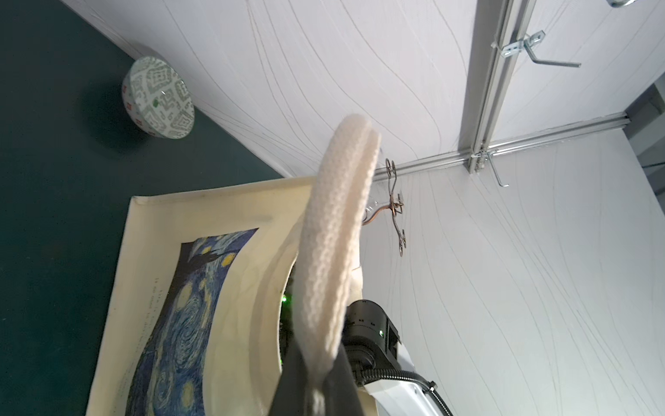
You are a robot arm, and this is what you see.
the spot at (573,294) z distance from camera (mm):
786
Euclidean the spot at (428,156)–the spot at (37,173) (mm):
918
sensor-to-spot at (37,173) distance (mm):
298
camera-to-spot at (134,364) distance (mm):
321
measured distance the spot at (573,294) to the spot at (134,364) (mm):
952
